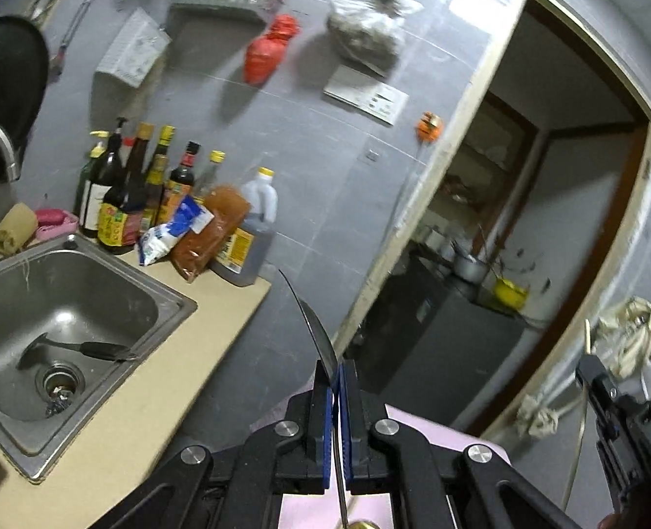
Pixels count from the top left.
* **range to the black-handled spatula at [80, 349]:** 12.3 inches
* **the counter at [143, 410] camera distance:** 10.6 inches
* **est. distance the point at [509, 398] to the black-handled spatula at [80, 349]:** 48.3 inches
